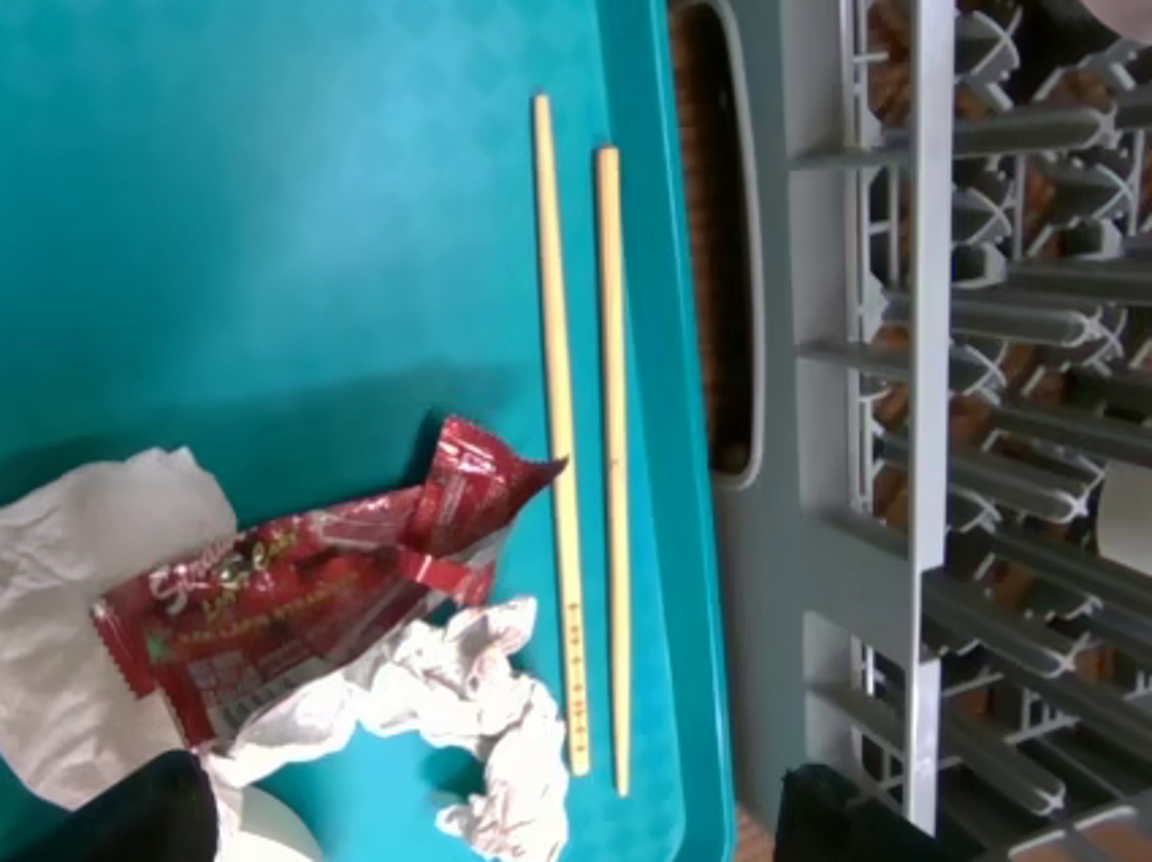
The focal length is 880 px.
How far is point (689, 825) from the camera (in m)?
0.36
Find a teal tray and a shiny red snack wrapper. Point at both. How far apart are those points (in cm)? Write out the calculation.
Teal tray: at (47, 231), depth: about 24.1 cm
Shiny red snack wrapper: at (253, 616), depth: about 25.4 cm
Difference in the image plane: about 12.0 cm
Depth difference = 25.4 - 24.1 = 1.3 cm
Total distance = sqrt(difference in the image plane^2 + depth difference^2) = sqrt(12.0^2 + 1.3^2) = 12.1 cm
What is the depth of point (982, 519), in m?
0.35
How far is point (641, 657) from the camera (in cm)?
33.5
